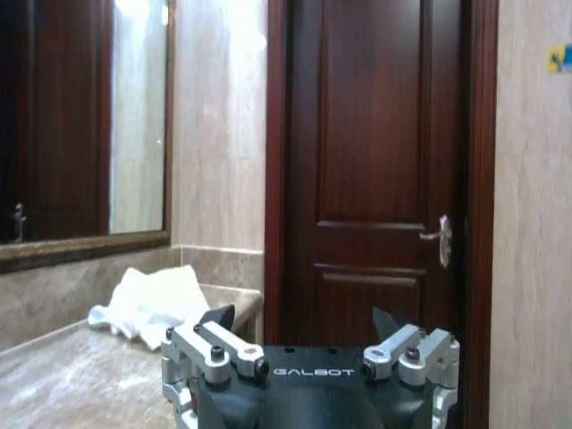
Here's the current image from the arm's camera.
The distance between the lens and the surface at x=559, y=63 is 95.1 cm.
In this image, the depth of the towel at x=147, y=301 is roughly 70.4 cm.
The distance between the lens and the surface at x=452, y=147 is 109.7 cm.
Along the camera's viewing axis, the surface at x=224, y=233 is 120.7 cm out.
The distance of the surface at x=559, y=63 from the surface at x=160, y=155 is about 141.6 cm.
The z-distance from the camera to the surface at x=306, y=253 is 123.3 cm.
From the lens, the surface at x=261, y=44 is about 119.7 cm away.
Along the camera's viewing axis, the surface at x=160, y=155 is 112.3 cm out.
